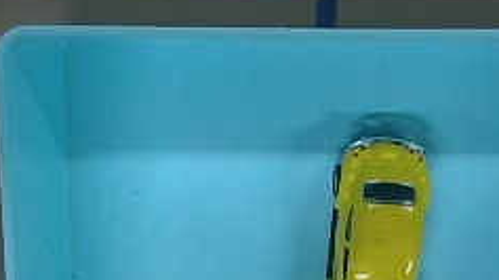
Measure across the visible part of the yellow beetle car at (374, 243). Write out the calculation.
Actual size: about 4.6 cm
Endpoints: (328, 240), (419, 247)
Size in the image = sqrt((419 - 328)^2 + (247 - 240)^2) = 91 px
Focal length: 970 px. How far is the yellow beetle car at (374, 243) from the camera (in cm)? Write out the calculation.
Depth = focal length * actual size / size in the image = 970 * 4.6 / 91 = 49.0 cm
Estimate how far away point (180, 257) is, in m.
0.517
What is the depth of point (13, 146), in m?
0.416
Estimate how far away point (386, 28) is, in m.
0.491
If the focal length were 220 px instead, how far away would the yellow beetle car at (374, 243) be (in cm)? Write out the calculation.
Depth = focal length * actual size / size in the image = 220 * 4.6 / 91 = 11.1 cm
